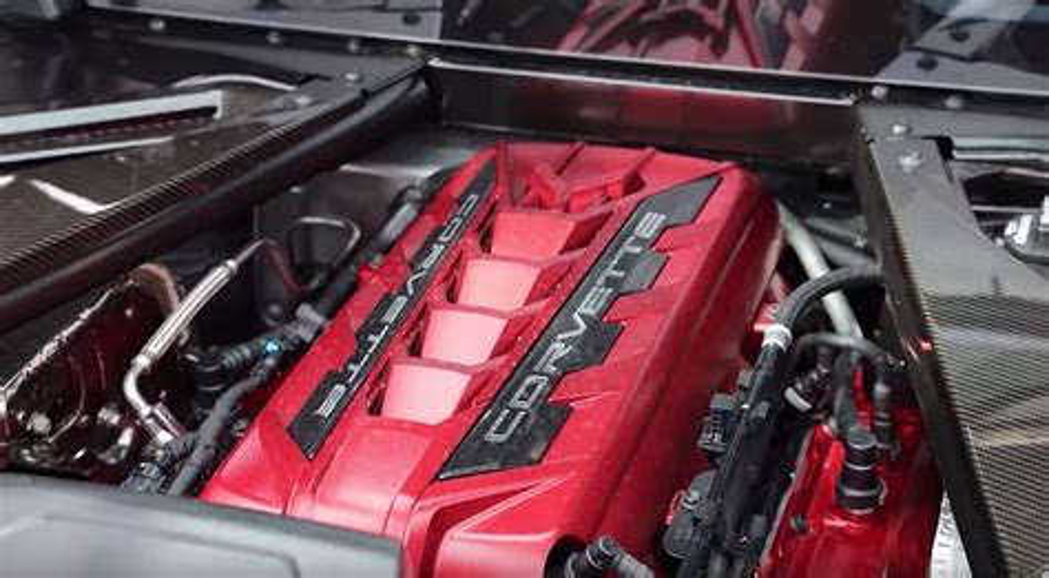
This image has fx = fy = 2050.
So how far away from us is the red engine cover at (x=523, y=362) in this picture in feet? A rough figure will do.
Somewhere near 6 ft.
